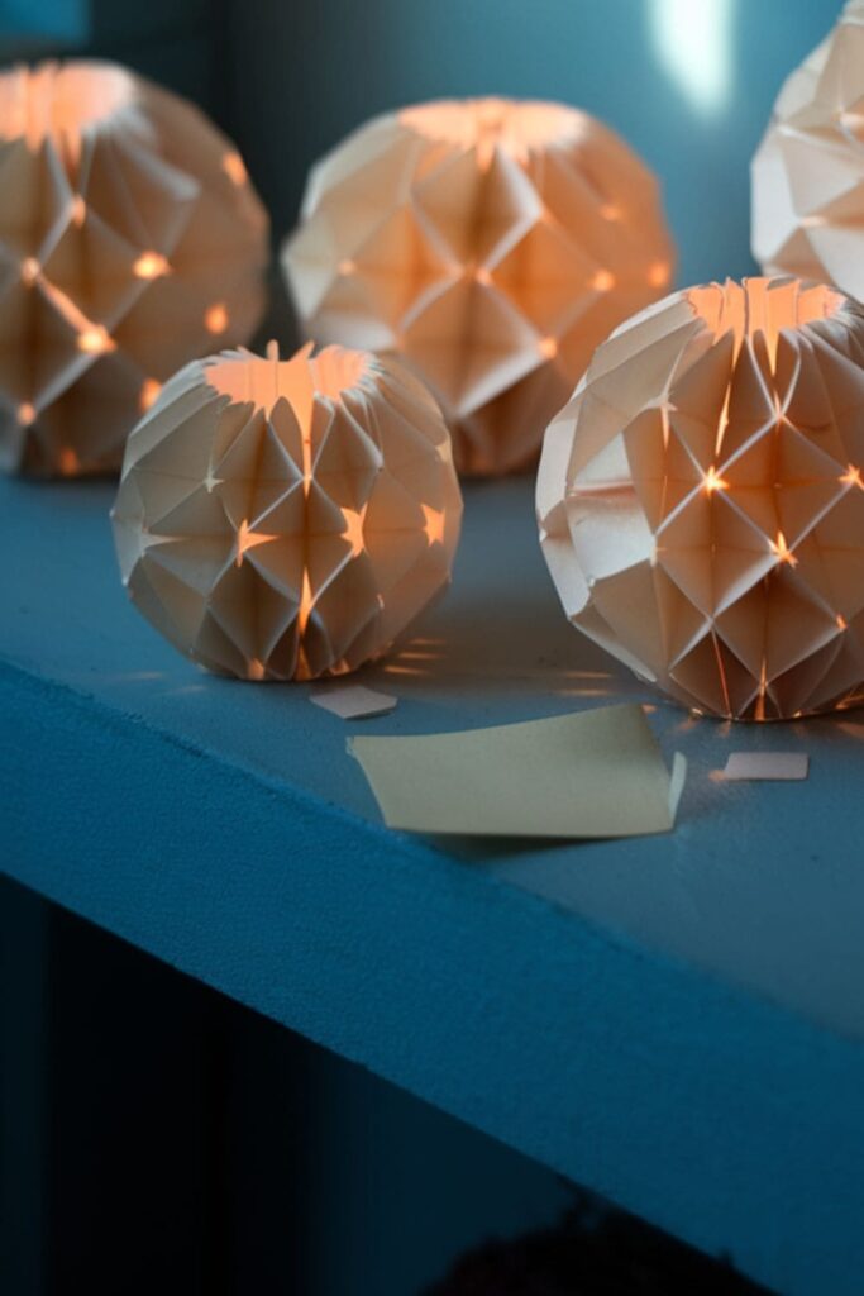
Q1. How long is the small paper scrap @ <528, 778> from one end to the other?
A1. 2.8 inches

Q2. Does the white paper lantern @ <286, 510> measure less than 1 inch from side to side? Reply YES or NO.
A2. NO

Q3. From the camera, how far is the folded paper sphere @ <481, 258>?
A3. 34.0 inches

Q4. Grasp planning: width of the folded paper sphere @ <481, 258>?
A4. 4.3 inches

